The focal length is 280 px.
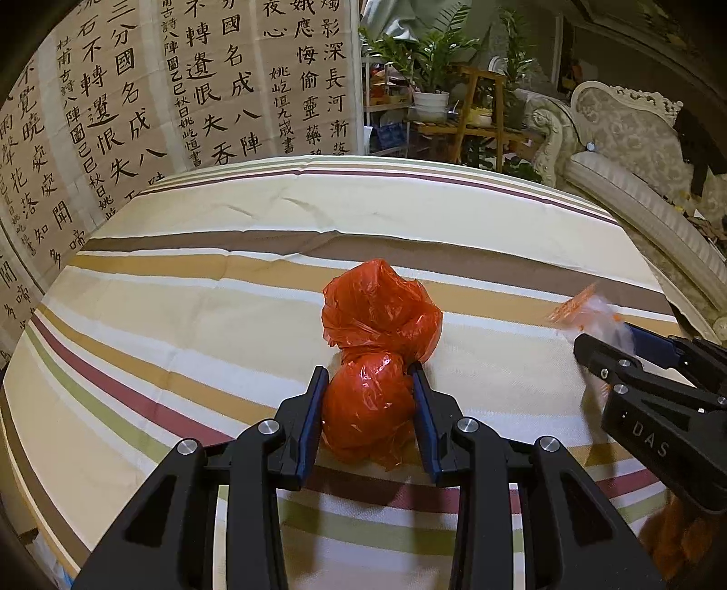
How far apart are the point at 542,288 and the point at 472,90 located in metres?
1.078

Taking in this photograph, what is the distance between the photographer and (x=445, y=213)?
9.07 inches

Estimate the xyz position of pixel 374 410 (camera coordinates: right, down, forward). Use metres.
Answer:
(0.003, 0.036, 0.091)

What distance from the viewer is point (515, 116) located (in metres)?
0.916

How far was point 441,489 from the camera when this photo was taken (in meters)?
0.098

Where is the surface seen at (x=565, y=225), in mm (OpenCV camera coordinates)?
(206, -83, 226)

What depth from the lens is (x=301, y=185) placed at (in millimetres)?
273

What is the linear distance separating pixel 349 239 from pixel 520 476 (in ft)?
0.606

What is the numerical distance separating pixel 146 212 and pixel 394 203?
33.9 centimetres

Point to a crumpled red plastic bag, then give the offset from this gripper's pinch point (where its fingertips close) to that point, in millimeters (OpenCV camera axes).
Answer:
[381, 318], offset (6, -30, -24)

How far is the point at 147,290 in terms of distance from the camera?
0.589ft

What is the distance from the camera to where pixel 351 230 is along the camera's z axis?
0.213 metres

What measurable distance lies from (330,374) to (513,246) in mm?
173

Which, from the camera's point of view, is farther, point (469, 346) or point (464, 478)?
point (469, 346)

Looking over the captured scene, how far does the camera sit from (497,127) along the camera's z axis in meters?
0.926

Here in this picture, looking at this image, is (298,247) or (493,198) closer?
(298,247)

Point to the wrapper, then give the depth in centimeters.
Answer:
(590,309), 15.6 centimeters

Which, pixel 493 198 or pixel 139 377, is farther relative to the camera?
pixel 493 198

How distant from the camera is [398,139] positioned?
48.75 inches

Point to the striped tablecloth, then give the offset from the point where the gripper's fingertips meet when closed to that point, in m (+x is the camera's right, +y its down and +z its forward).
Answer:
[205,318], offset (-0.105, -0.026, 0.029)
